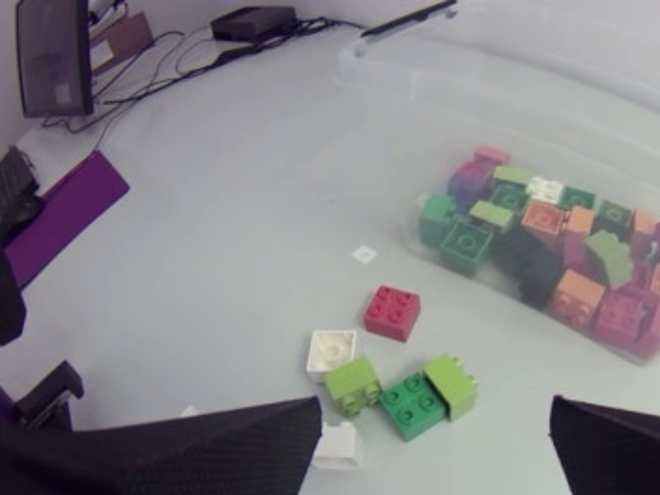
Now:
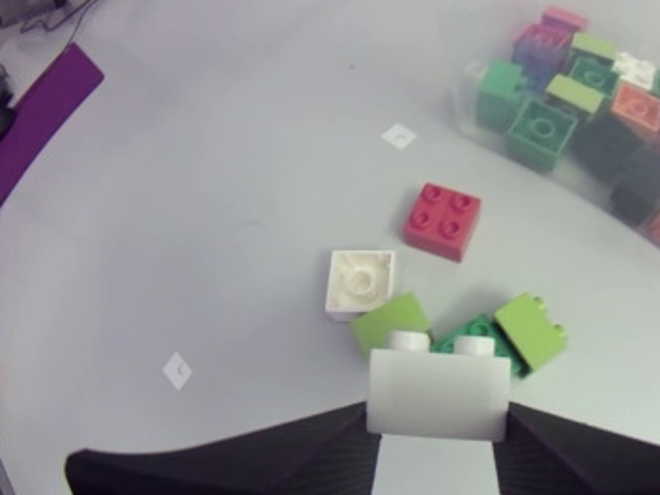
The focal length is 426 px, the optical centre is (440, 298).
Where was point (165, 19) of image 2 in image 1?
[179, 143]
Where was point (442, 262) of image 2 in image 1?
[393, 342]
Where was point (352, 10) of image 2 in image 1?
[331, 152]
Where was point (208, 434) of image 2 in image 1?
hidden
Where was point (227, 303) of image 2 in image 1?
[231, 370]
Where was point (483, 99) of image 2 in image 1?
[422, 224]
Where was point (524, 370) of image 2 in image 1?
[447, 411]
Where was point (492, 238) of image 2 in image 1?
[430, 324]
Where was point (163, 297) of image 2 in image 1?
[179, 364]
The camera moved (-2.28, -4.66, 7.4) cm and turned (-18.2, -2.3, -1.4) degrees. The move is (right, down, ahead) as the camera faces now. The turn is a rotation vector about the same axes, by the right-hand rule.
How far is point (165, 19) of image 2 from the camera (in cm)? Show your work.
Same point in image 1: (179, 143)
Lens distortion: too large to triangulate
Depth by eye ≈ 34.3 cm
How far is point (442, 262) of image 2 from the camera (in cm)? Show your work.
Same point in image 1: (393, 342)
Lens distortion: small
Corrected for the turn = (393, 342) rotated by (18.2, 2.3, 1.4) degrees = (410, 204)
Shift in y = 204 − 262 = -58 px
Pixels from centre = 204 − 298 = -94 px
Depth = (focal length × move down − pixels from centre × move ahead) ÷ shift = (426 × (-4.66) − (-94) × 7.4) ÷ (-58) = (-1985.16 − (-695.6)) ÷ (-58) = -1289.56 ÷ (-58) = 22.2 cm
